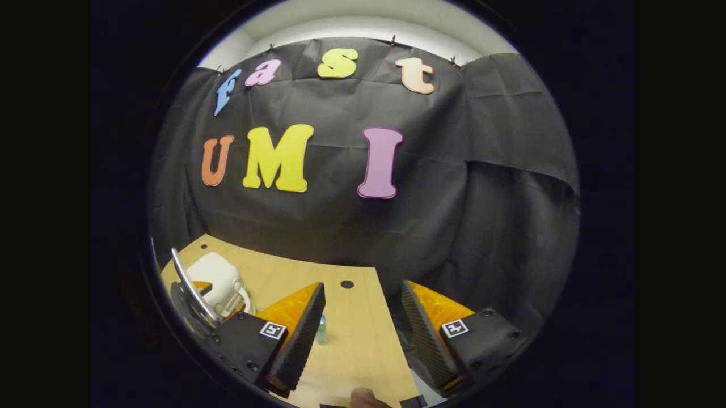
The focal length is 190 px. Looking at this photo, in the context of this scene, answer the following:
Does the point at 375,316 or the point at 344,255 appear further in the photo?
the point at 344,255

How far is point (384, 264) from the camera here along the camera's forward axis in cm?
85.7

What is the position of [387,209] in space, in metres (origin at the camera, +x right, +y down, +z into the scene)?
(0.114, -0.055, 0.770)

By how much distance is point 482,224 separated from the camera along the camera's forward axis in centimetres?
73.4

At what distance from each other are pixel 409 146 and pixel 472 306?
0.942 meters

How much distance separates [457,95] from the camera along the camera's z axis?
0.645 metres

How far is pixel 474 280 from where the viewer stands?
2.489ft

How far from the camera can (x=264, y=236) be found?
766 millimetres

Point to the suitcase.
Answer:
(212,277)

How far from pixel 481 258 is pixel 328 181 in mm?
799

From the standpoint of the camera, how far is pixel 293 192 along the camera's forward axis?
0.713 m

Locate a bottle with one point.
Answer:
[321,330]

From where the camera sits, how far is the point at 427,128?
676mm

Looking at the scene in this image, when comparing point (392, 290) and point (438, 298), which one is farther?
point (392, 290)

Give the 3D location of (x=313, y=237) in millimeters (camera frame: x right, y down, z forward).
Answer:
(-200, 82, 780)

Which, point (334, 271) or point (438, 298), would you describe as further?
point (334, 271)

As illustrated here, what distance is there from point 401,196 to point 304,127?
0.516m

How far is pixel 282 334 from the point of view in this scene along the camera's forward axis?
0.066 meters

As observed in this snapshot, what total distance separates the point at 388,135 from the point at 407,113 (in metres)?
0.153
